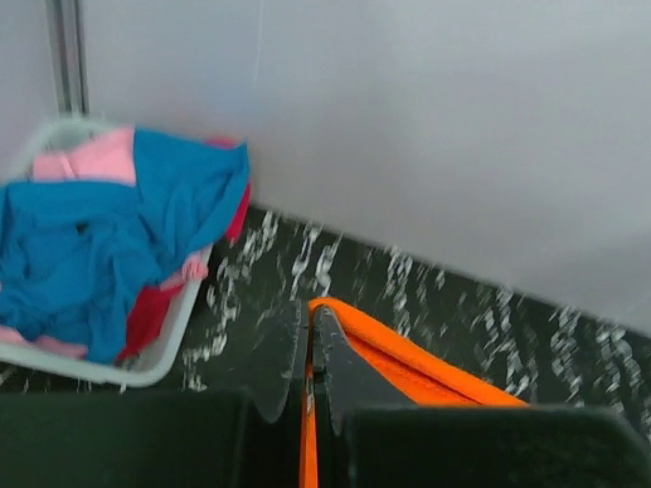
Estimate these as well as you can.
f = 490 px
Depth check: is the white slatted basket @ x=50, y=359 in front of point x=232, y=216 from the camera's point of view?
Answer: Yes
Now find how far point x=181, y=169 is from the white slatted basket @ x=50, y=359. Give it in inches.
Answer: About 10.9 in
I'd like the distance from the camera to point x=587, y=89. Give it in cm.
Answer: About 58.2 cm
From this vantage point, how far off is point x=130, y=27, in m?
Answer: About 0.599 m
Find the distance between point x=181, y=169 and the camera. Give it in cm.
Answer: About 64.3 cm
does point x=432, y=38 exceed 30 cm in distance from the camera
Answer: Yes
